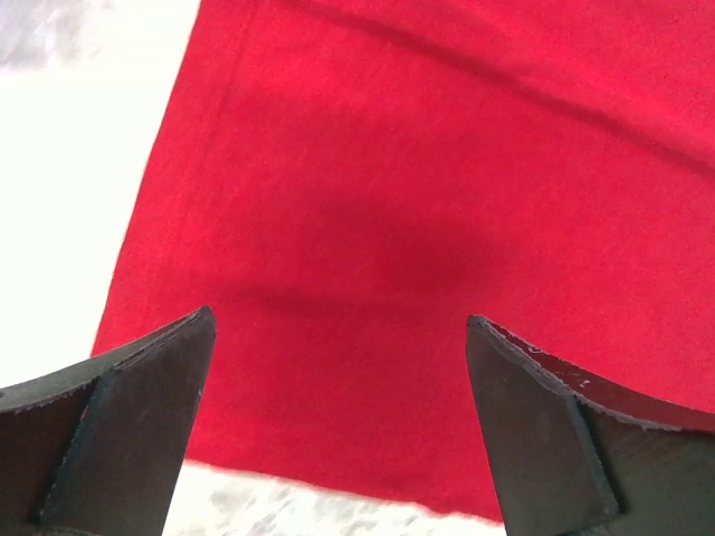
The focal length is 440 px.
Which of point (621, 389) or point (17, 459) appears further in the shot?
point (621, 389)

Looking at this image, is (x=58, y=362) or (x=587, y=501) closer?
(x=587, y=501)

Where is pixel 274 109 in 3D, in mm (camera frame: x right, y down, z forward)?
(-40, -79, 215)

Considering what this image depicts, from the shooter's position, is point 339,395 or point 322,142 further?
point 339,395

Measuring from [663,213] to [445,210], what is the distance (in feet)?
0.460

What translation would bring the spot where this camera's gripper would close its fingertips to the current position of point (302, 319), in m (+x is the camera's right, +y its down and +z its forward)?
(-0.023, 0.009, 0.088)

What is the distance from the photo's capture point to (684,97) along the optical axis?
0.250m

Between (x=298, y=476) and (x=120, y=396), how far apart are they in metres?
0.188

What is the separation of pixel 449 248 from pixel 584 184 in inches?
3.47

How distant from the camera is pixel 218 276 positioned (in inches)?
8.87

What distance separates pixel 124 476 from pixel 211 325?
0.062 metres

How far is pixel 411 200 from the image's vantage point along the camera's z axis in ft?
0.773

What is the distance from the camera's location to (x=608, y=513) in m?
0.067

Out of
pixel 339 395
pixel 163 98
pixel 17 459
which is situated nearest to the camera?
pixel 17 459

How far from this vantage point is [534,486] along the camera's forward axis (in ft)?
0.298

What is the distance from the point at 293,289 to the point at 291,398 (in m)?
0.062

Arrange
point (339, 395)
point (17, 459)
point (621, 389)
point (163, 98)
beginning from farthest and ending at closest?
1. point (339, 395)
2. point (163, 98)
3. point (621, 389)
4. point (17, 459)

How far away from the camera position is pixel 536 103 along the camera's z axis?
0.769ft

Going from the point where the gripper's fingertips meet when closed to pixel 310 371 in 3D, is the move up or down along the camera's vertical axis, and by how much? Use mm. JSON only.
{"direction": "down", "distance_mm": 38}

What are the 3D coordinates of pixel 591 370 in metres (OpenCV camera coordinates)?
(0.150, 0.063, 0.277)

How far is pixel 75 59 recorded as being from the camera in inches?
7.73

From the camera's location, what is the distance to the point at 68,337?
8.57 inches

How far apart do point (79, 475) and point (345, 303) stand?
6.64 inches

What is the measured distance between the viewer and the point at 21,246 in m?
0.206

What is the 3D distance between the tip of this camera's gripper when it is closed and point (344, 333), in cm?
9.5

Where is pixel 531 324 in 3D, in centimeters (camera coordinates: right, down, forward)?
(10.6, 3.2, 26.3)

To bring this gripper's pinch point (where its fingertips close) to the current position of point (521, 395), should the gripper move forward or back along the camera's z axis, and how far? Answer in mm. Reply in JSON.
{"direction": "back", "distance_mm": 51}
